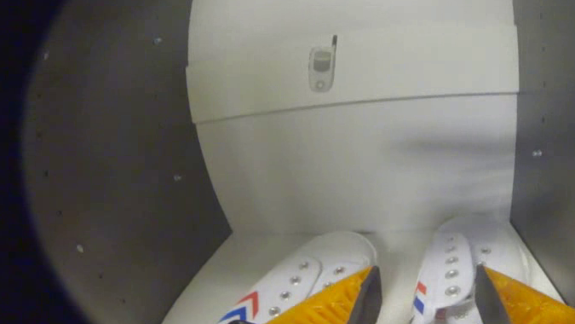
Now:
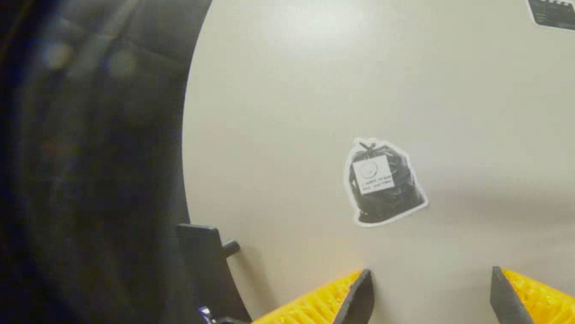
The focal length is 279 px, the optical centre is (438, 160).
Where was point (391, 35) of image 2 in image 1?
out of view
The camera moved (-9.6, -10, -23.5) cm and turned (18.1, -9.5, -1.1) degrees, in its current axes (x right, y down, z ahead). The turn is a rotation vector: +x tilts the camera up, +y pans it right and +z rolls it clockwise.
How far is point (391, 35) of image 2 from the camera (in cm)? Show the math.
Match in image 1: out of view, so can't triangulate
Depth by eye ≈ 16.0 cm
